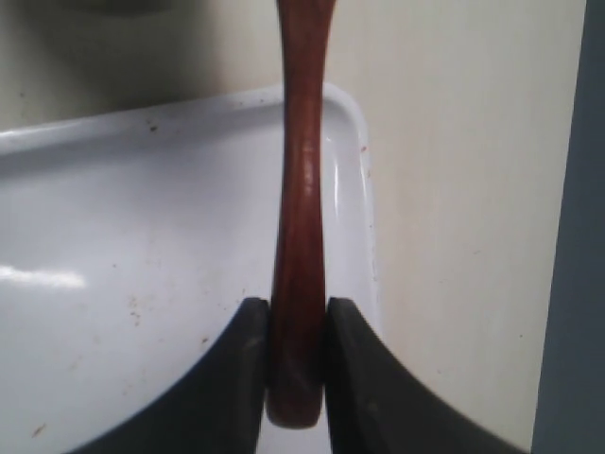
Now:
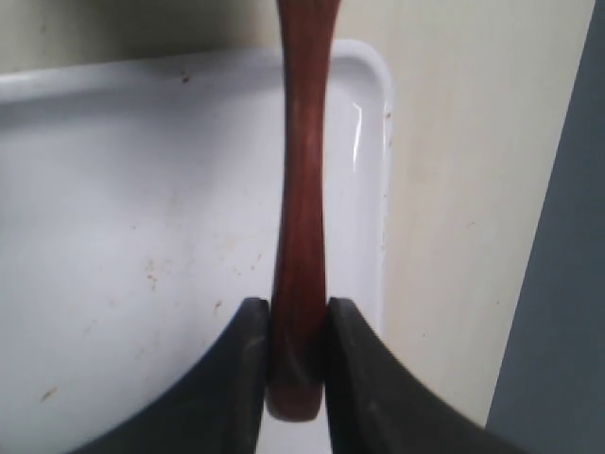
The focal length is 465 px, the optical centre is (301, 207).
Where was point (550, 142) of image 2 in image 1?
[555, 167]
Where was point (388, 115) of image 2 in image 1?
[363, 149]
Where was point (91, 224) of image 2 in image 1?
[73, 264]
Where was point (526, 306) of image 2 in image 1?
[554, 340]
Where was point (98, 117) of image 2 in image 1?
[75, 167]
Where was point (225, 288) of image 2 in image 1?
[211, 323]
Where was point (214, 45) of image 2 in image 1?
[182, 97]
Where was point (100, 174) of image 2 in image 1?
[79, 218]
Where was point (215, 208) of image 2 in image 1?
[194, 245]
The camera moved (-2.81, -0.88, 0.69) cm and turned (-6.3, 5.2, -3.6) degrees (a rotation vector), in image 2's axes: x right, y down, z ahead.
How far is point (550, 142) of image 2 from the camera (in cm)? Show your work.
Same point in image 1: (555, 167)
Lens distortion: small
Without the rotation = (555, 167) rotated by (6.3, -5.2, 3.6) degrees = (509, 132)
Parallax in x = 509 - 550 = -41 px
Pixels from centre = 509 - 301 = 208 px
Depth = (focal length × move right - pixels from centre × move ahead) / parallax = (465 × (-2.81) - 208 × 0.69) / (-41) = (-1306.65 - 143.52) / (-41) = -1450.17 / (-41) = 35.4 cm
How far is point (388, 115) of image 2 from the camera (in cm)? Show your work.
Same point in image 1: (363, 149)
Lens distortion: small
Without the rotation = (363, 149) rotated by (6.3, -5.2, 3.6) degrees = (326, 100)
Parallax in x = 326 - 388 = -62 px
Pixels from centre = 326 - 301 = 25 px
Depth = (focal length × move right - pixels from centre × move ahead) / parallax = (465 × (-2.81) - 25 × 0.69) / (-62) = (-1306.65 - 17.25) / (-62) = -1323.9 / (-62) = 21.4 cm
